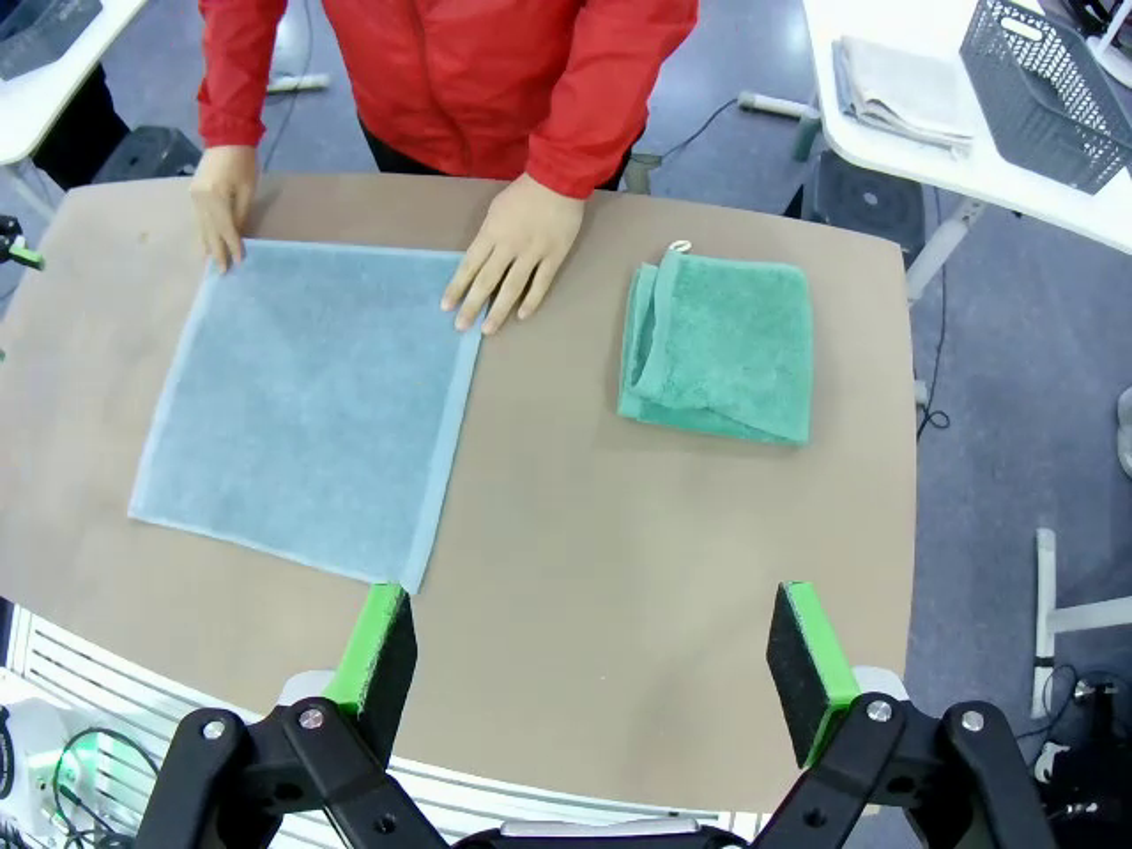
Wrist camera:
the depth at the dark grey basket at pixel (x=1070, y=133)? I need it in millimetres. 591 mm.
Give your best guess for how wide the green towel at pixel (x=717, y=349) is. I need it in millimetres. 176 mm.
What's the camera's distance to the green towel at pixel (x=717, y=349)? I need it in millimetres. 566 mm.
